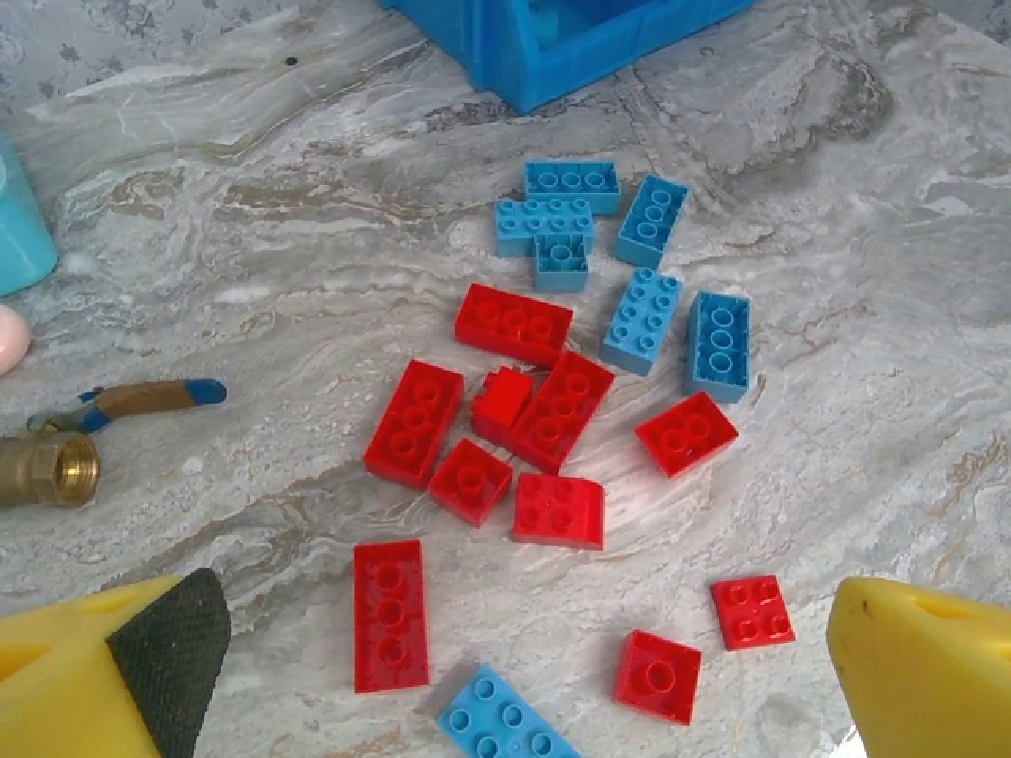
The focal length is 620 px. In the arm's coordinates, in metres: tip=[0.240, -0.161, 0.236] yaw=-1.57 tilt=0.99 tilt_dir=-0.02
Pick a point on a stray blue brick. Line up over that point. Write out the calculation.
Stray blue brick: at (506, 719)
Spot straight below the gripper: (505, 703)
Offset right in the image ~ 0.000 m
Offset up in the image ~ -0.007 m
Image right, in the arm's axes = (cos(yaw), sin(yaw)) = (cos(-1.57), sin(-1.57)) = (0.001, -1.000)
Image up, in the arm's axes = (-sin(yaw), cos(yaw)) = (1.000, 0.001)
Move = offset right * image right + offset up * image up = 0.000 * (0.001, -1.000) + (-0.007) * (1.000, 0.001) = (-0.007, 0.000) m
Goal = tip + move = (0.240, -0.161) + (-0.007, 0.000) = (0.233, -0.161) m
Length of the move = sqrt((-0.007)**2 + 0.000**2) = 0.007 m
Lined up to begin with (within 0.02 m)? 0.007 < 0.02, so yes
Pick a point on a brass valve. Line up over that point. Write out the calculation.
Brass valve: at (48, 465)
Spot straight below the gripper: (505, 703)
Offset right in the image ~ -0.221 m
Offset up in the image ~ 0.096 m
Image right, in the arm's axes = (cos(yaw), sin(yaw)) = (cos(-1.57), sin(-1.57)) = (0.001, -1.000)
Image up, in the arm's axes = (-sin(yaw), cos(yaw)) = (1.000, 0.001)
Move = offset right * image right + offset up * image up = -0.221 * (0.001, -1.000) + 0.096 * (1.000, 0.001) = (0.096, 0.221) m
Goal = tip + move = (0.240, -0.161) + (0.096, 0.221) = (0.336, 0.060) m
Length of the move = sqrt(0.096**2 + 0.221**2) = 0.241 m
Lined up to begin with (within 0.02 m)? 0.241 >= 0.02, so no
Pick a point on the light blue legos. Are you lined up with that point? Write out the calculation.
Light blue legos: at (648, 316)
Spot straight below the gripper: (505, 703)
Offset right in the image ~ 0.082 m
Offset up in the image ~ 0.206 m
Image right, in the arm's axes = (cos(yaw), sin(yaw)) = (cos(-1.57), sin(-1.57)) = (0.001, -1.000)
Image up, in the arm's axes = (-sin(yaw), cos(yaw)) = (1.000, 0.001)
Move = offset right * image right + offset up * image up = 0.082 * (0.001, -1.000) + 0.206 * (1.000, 0.001) = (0.206, -0.082) m
Goal = tip + move = (0.240, -0.161) + (0.206, -0.082) = (0.446, -0.243) m
Length of the move = sqrt(0.206**2 + (-0.082)**2) = 0.222 m
Lined up (within 0.02 m)? 0.222 >= 0.02, so no
